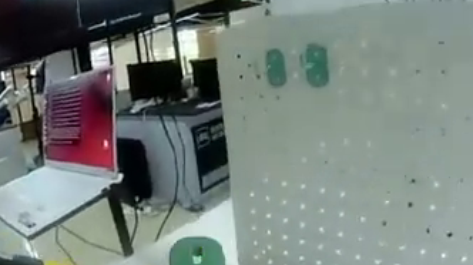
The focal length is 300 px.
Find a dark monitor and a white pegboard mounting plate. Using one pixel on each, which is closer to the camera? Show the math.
Dark monitor: at (153, 79), depth ≈ 288.0 cm
White pegboard mounting plate: at (440, 193), depth ≈ 21.4 cm
Compare the depths: 21.4 < 288.0
Closer to the camera: white pegboard mounting plate
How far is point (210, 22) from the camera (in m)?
4.10
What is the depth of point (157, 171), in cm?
256.6
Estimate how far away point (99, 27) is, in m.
0.55
